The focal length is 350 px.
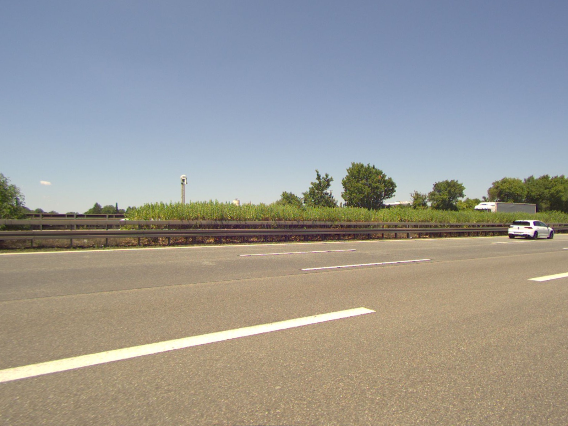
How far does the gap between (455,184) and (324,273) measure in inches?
2525

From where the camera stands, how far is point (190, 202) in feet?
57.1

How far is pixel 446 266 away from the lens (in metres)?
10.9

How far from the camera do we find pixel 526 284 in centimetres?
807

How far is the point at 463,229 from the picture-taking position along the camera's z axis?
32.1 m

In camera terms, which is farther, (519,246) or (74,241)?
(519,246)

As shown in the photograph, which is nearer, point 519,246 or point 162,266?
point 162,266

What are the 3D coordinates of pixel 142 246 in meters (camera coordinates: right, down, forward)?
(-5.81, 1.32, 14.03)

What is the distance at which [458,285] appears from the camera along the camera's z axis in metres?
7.94

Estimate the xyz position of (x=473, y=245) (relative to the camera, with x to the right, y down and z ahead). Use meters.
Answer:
(9.64, 1.60, 18.29)

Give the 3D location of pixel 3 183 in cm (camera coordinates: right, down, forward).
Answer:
(-1163, -117, 1396)

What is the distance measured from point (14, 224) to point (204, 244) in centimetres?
763

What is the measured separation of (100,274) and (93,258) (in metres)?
3.00

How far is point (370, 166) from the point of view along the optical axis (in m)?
57.5

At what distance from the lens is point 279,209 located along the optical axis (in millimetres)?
19573

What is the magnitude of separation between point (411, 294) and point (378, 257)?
5.65 meters

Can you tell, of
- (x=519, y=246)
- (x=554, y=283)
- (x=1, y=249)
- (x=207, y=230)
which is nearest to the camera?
(x=554, y=283)

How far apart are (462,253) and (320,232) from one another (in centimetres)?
845

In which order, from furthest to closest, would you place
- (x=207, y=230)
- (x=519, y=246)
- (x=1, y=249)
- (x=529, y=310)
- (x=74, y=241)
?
1. (x=519, y=246)
2. (x=207, y=230)
3. (x=74, y=241)
4. (x=1, y=249)
5. (x=529, y=310)

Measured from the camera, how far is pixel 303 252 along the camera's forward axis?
13398mm

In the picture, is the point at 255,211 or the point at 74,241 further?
the point at 255,211

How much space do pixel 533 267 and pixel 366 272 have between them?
5.72 metres

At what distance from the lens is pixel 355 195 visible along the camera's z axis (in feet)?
181
